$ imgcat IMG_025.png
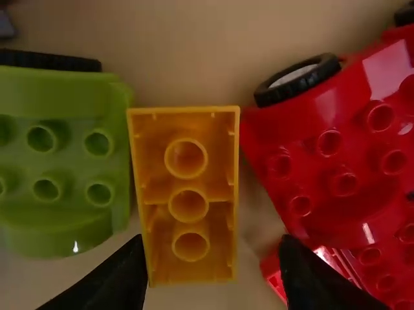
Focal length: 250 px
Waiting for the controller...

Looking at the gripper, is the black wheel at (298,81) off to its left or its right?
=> right
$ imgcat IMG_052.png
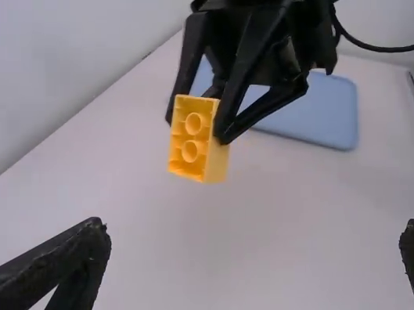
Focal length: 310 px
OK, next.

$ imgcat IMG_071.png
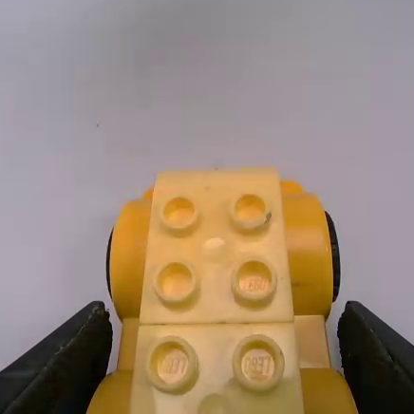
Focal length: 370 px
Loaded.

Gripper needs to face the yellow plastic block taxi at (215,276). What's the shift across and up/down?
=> 0.1 cm left, 2.3 cm up
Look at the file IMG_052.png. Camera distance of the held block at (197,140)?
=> about 17.6 cm
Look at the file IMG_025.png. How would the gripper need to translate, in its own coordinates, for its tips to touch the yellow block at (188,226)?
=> 0.9 cm left, 1.2 cm up, 0.1 cm back
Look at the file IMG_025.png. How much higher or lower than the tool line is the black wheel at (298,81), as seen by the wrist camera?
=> 6.0 cm up
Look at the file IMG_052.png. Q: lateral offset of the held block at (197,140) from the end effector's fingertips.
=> 3.2 cm left
